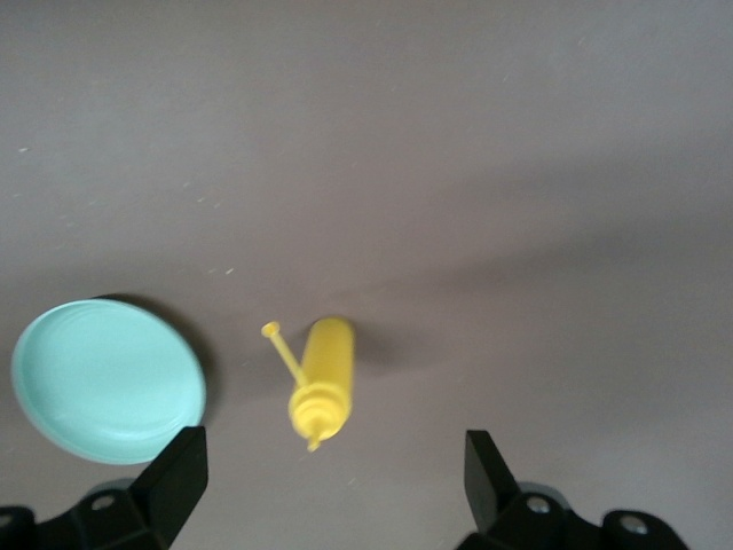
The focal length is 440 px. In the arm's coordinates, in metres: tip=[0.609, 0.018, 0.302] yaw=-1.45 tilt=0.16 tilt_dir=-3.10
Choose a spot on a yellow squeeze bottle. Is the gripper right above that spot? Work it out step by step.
Yellow squeeze bottle: pixel (318, 407)
Going straight down, the gripper lands at: (358, 254)
Offset right in the picture ≈ -0.030 m
Offset up in the picture ≈ -0.087 m
Picture right, in the arm's axes = (cos(yaw), sin(yaw)) = (cos(-1.45), sin(-1.45)) = (0.121, -0.993)
Picture up, in the arm's axes = (-sin(yaw), cos(yaw)) = (0.993, 0.121)
Move = offset right × picture right + offset up × picture up = -0.030 × (0.121, -0.993) + (-0.087) × (0.993, 0.121) = (-0.090, 0.019) m
New position = tip + move = (0.609, 0.018) + (-0.090, 0.019) = (0.519, 0.037) m
Distance to move = √((-0.090)² + 0.019²) = 0.092 m
Lined up (within 0.02 m)? 0.092 ≥ 0.02, so no
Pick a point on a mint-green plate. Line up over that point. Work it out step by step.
Mint-green plate: pixel (108, 380)
Going straight down, the gripper lands at: (358, 254)
Offset right in the picture ≈ -0.285 m
Offset up in the picture ≈ -0.141 m
Picture right, in the arm's axes = (cos(yaw), sin(yaw)) = (cos(-1.45), sin(-1.45)) = (0.121, -0.993)
Picture up, in the arm's axes = (-sin(yaw), cos(yaw)) = (0.993, 0.121)
Move = offset right × picture right + offset up × picture up = -0.285 × (0.121, -0.993) + (-0.141) × (0.993, 0.121) = (-0.174, 0.266) m
New position = tip + move = (0.609, 0.018) + (-0.174, 0.266) = (0.435, 0.284) m
Distance to move = √((-0.174)² + 0.266²) = 0.318 m
Lined up already (within 0.02 m)? 0.318 ≥ 0.02, so no
